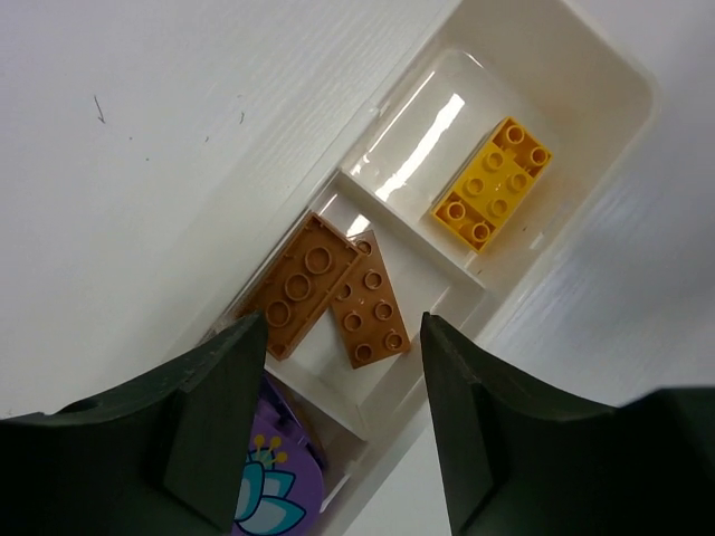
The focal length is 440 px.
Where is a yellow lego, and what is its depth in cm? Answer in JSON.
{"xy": [492, 184], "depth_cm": 21.3}
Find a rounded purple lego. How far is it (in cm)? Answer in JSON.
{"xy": [274, 491], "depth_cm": 16.7}
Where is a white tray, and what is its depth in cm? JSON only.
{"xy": [622, 69], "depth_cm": 18.2}
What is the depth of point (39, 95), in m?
0.205
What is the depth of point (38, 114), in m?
0.205
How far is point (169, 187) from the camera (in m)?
0.214
